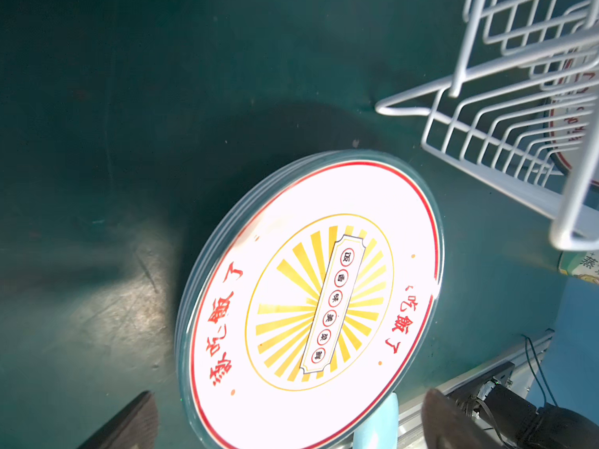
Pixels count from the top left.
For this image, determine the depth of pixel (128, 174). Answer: Its depth is about 12 centimeters.
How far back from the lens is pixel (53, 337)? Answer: About 11 centimeters from the camera.
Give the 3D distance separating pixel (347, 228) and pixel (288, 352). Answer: My estimate is 9 centimeters.
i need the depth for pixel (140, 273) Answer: Close to 13 centimeters.
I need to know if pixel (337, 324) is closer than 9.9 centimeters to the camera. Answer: no
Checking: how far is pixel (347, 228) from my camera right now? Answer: Depth: 17 centimeters.
